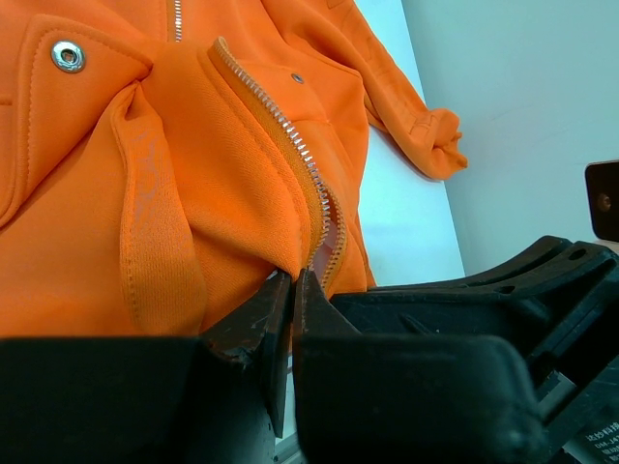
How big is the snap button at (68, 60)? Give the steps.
True size ≈ 1.5 cm
Edge pixels: (68, 41), (68, 72)
Size in pixels = 72 - 41 = 31 px
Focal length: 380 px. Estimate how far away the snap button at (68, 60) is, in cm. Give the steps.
Distance from the camera = focal length · true size / size in pixels = 380 · 1.5 / 31 = 18.4 cm
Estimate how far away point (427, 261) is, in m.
0.58
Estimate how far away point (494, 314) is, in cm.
16.8
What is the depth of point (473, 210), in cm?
72.9
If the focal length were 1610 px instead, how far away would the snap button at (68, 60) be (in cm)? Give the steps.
Distance from the camera = focal length · true size / size in pixels = 1610 · 1.5 / 31 = 77.9 cm
